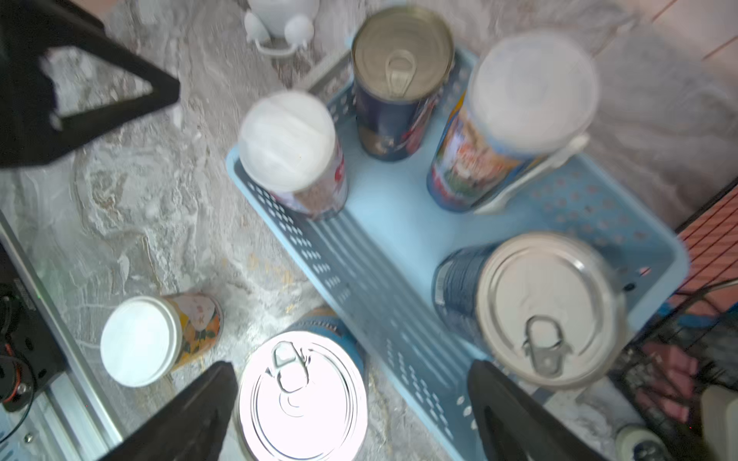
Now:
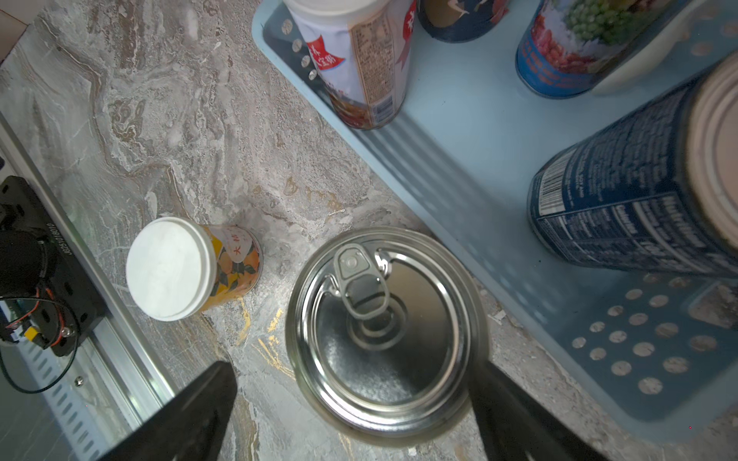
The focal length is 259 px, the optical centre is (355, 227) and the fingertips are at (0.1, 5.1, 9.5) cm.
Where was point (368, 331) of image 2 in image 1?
[292, 403]
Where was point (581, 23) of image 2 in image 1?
[451, 183]
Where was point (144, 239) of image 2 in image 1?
[120, 315]
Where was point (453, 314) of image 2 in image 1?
[350, 395]
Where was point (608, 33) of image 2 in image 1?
[466, 192]
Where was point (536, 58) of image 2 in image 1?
[435, 188]
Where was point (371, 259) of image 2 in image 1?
[298, 352]
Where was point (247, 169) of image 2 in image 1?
[215, 242]
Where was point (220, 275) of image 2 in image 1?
[184, 345]
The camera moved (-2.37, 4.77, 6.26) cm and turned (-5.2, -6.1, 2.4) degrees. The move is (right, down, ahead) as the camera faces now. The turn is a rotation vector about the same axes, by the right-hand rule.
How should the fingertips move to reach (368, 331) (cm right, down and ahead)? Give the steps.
Same point in image 1: (292, 403)
Lens distortion: small, but non-square pixels can throw off triangulation
Estimated depth ≈ 11.4 cm
Right of the camera ≈ 0.6 cm
Down from the camera ≈ 4.3 cm
From the fingertips = (right, down, depth) − fingertips = (0.6, 4.3, 11.4) − (0.1, 5.1, 9.5) = (0.5, -0.8, 1.9) cm
Between the fingers? no
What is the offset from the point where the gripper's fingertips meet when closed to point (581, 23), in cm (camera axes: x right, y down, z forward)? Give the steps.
Same point in image 1: (451, 183)
Lens distortion: small
Without the rotation = (451, 183) rotated by (5.2, 6.1, -2.4) degrees = (484, 151)
Disparity in y = 151 − 23 = 128 px
Pixels from centre = 151 − 227 = -76 px
Depth = (focal length × move down − pixels from centre × move ahead) ÷ disparity = (259 × 4.77 − (-76) × 6.26) ÷ 128 = (1235.43 − (-475.76)) ÷ 128 = 1711.19 ÷ 128 = 13.4 cm
Right of the camera ≈ 11.8 cm
Down from the camera ≈ -9.9 cm
From the fingertips = (right, down, depth) − fingertips = (11.8, -9.9, 13.4) − (0.1, 5.1, 9.5) = (11.7, -15.0, 3.9) cm
Between the fingers? no
